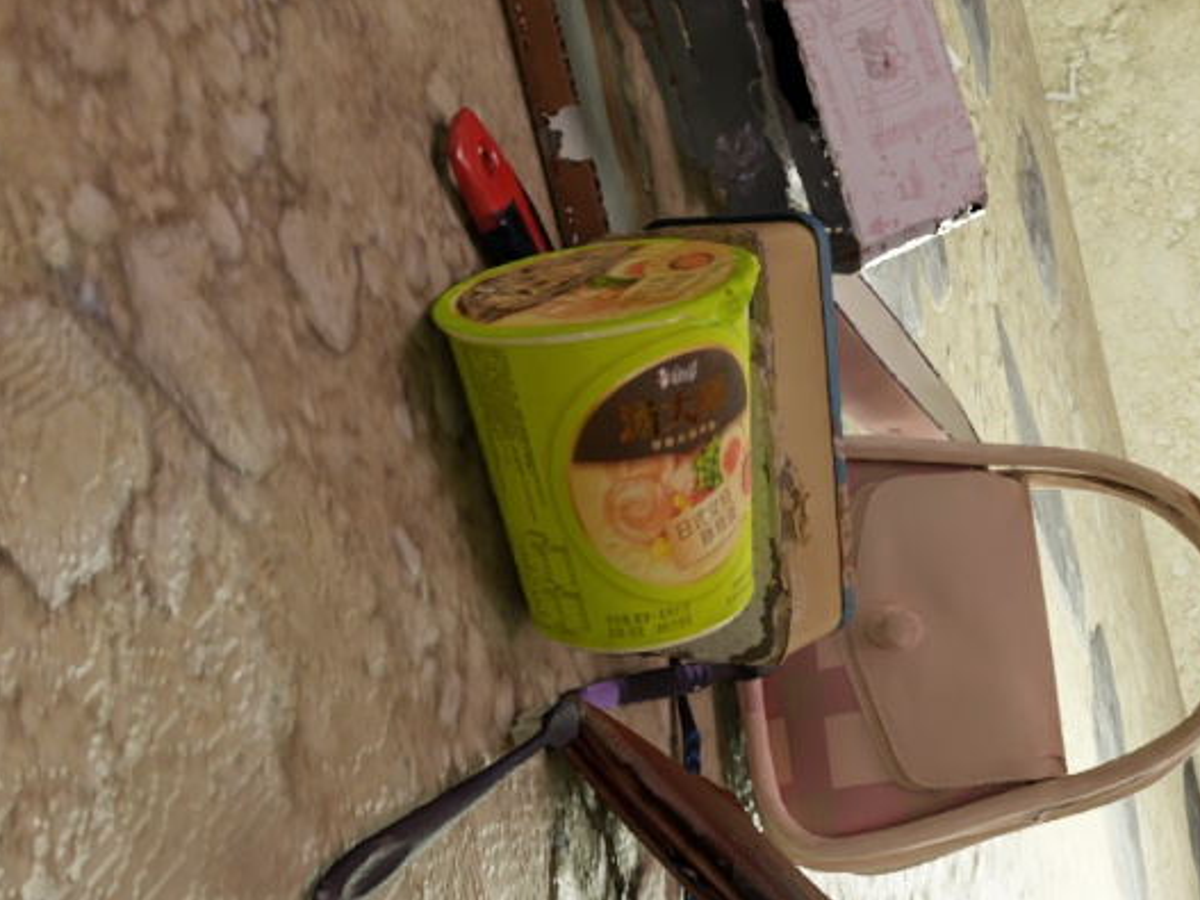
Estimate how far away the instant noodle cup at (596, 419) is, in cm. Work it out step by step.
Edges: (620, 236), (620, 656)
True size across the line of sight ≈ 14.6 cm
Size in the image = 656 − 236 = 420 px
Focal length ≈ 2090 px
Depth = focal length × true size ÷ size in the image = 2090 × 14.6 ÷ 420 = 72.7 cm
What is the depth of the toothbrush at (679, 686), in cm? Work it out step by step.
Edges: (581, 700), (754, 666)
True size across the line of sight ≈ 7.1 cm
Size in the image = √((754 − 581)² + (700 − 666)²) = 176 px
Depth = focal length × true size ÷ size in the image = 2090 × 7.1 ÷ 176 = 84.3 cm
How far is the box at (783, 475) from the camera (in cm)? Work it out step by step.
Edges: (737, 217), (763, 673)
True size across the line of sight ≈ 17.6 cm
Size in the image = √((763 − 737)² + (673 − 217)²) = 457 px
Depth = focal length × true size ÷ size in the image = 2090 × 17.6 ÷ 457 = 80.5 cm
